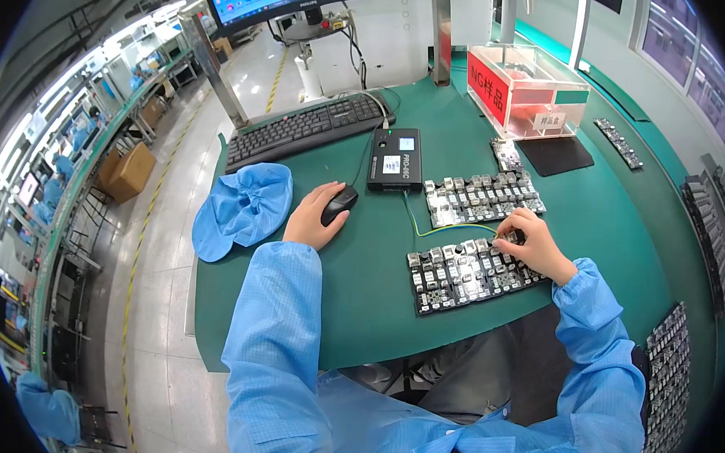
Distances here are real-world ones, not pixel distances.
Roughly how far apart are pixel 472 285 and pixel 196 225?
55.0cm

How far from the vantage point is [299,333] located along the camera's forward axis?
1.095ft

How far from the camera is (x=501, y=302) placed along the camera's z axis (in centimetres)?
32.8

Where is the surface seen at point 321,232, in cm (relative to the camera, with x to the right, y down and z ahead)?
(-6.6, 1.0, 40.9)

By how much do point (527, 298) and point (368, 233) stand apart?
0.945ft

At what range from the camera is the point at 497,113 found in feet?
1.630

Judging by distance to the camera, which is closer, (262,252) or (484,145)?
(262,252)

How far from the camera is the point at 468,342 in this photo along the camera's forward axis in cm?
61.6

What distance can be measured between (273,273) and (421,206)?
0.897 ft

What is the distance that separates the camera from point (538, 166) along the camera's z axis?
0.468m

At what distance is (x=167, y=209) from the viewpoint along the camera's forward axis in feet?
5.307

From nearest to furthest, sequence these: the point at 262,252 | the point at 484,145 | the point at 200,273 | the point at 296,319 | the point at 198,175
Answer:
the point at 296,319 → the point at 262,252 → the point at 200,273 → the point at 484,145 → the point at 198,175

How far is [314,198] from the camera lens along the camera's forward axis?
1.373ft

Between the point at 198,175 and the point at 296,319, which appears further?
the point at 198,175

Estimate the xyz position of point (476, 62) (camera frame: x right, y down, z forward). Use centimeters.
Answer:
(29.5, -42.0, 50.9)

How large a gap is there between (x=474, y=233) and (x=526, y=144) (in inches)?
12.52

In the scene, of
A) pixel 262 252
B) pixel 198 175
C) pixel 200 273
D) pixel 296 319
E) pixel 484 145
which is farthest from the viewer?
pixel 198 175

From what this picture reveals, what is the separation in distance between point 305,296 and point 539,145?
0.610 meters

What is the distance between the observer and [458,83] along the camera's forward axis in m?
0.684

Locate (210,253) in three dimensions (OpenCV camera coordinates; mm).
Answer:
(-314, 58, 457)

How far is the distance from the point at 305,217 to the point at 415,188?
0.200 metres

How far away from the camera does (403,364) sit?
0.894 m

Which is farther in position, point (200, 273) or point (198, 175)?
point (198, 175)
